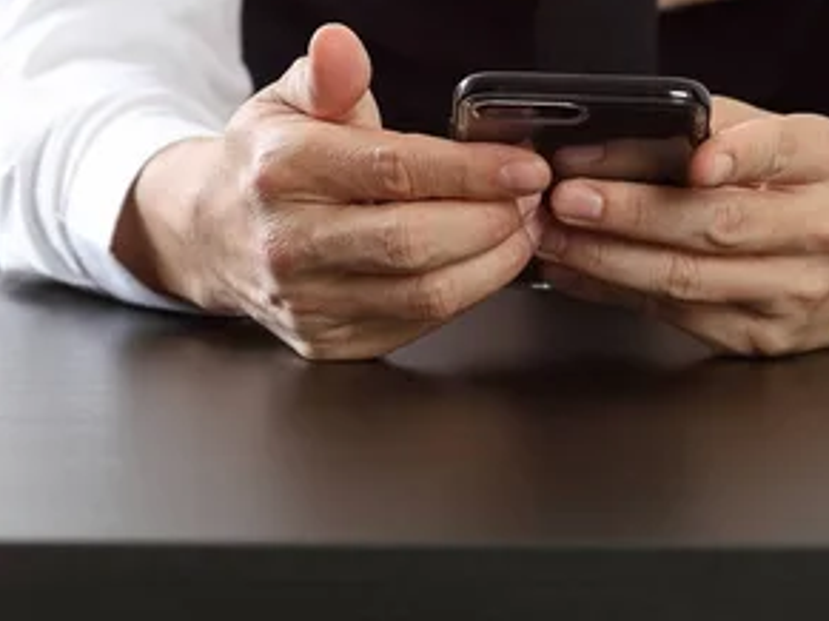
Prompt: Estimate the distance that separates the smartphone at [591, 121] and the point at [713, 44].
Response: 50.0 cm

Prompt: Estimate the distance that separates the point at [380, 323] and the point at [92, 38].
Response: 27.0 cm

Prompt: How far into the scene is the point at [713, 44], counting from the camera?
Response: 142.1 cm

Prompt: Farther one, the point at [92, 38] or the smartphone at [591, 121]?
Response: the point at [92, 38]

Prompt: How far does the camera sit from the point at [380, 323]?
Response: 99.1 cm

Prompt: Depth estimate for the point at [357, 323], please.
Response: 98.9 cm

